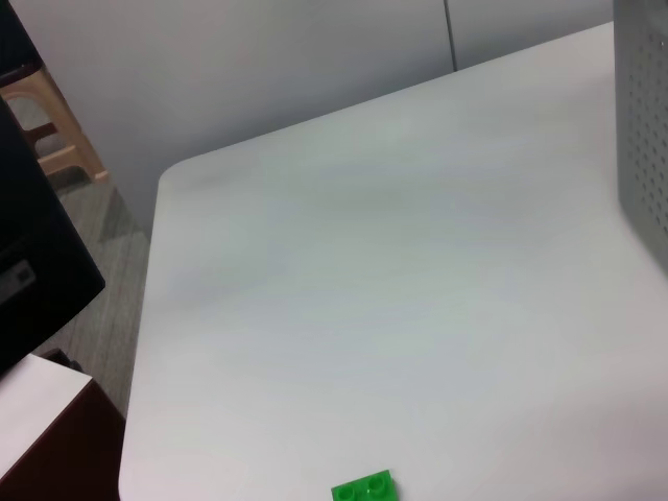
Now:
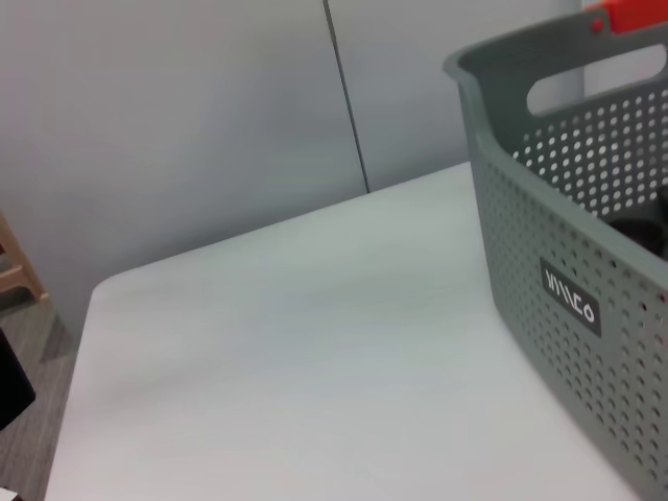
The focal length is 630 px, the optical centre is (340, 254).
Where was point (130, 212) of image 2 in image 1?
[195, 91]
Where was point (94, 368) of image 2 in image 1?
[169, 262]
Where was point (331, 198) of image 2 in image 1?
[413, 78]
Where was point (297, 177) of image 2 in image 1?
[377, 53]
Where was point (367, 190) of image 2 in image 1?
[455, 67]
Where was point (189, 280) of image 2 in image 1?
[261, 169]
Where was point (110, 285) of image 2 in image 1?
[176, 172]
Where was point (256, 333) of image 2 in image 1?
[340, 230]
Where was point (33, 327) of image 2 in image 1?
[90, 207]
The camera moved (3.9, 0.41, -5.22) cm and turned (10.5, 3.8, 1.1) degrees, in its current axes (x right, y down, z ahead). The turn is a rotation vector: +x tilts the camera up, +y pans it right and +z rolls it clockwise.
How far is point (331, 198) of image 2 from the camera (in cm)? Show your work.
In image 1: (413, 78)
Lens distortion: small
With the camera's turn undone = (413, 78) rotated by (-10.5, -3.8, -1.1) degrees = (367, 197)
Shift in x = 367 - 331 = 36 px
Pixels from centre = 367 - 340 = 27 px
Depth = (focal length × move right - pixels from centre × move ahead) / shift = (630 × 3.9 - 27 × (-5.22)) / 36 = (2457 - (-140.94)) / 36 = 2597.94 / 36 = 72.2 cm
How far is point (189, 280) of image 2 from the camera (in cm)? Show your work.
In image 1: (261, 169)
Lens distortion: small
With the camera's turn undone = (261, 169) rotated by (-10.5, -3.8, -1.1) degrees = (218, 287)
Shift in x = 218 - 189 = 29 px
Pixels from centre = 218 - 340 = -122 px
Depth = (focal length × move right - pixels from centre × move ahead) / shift = (630 × 3.9 - (-122) × (-5.22)) / 29 = (2457 - 636.84) / 29 = 1820.16 / 29 = 62.8 cm
